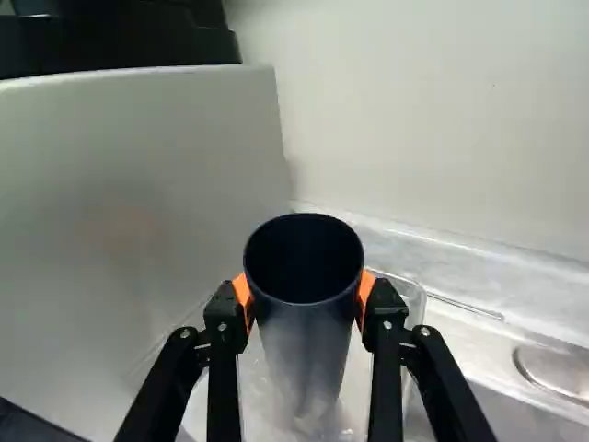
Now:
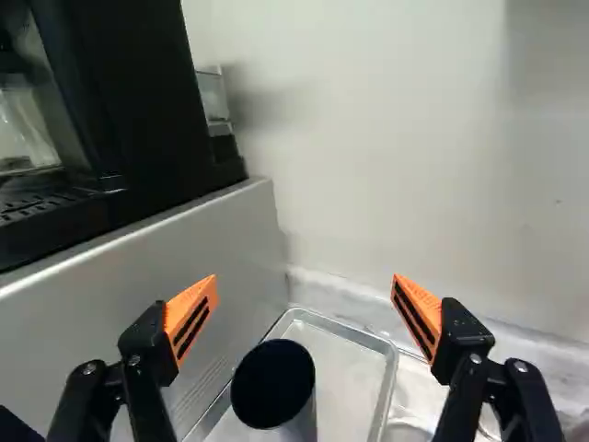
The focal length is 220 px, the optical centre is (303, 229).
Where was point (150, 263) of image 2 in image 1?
[95, 132]
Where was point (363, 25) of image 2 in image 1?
out of view
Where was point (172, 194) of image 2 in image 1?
[130, 48]
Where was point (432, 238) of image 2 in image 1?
[484, 145]
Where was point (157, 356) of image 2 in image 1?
on the gripper
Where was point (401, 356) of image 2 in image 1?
[427, 298]
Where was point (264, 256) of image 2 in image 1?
[266, 175]
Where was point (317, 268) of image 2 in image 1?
[329, 203]
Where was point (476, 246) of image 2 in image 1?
[544, 152]
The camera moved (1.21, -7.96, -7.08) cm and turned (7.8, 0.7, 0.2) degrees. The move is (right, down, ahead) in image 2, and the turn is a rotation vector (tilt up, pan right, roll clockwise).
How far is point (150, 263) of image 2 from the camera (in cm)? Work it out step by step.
Match in image 1: (95, 132)
Lens distortion: small
Corrected for the turn = (95, 132) rotated by (-7.8, -0.7, -0.2) degrees = (100, 166)
Parallax in y = 166 - 263 = -97 px
Pixels from centre = 166 - 229 = -63 px
Depth = (focal length * move down - pixels from centre * move ahead) / parallax = (220 * (-7.96) - (-63) * (-7.08)) / (-97) = (-1751.2 - 446.04) / (-97) = -2197.24 / (-97) = 22.7 cm
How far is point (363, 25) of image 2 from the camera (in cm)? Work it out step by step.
Match in image 1: out of view, so can't triangulate
Depth by eye ≈ 28.2 cm
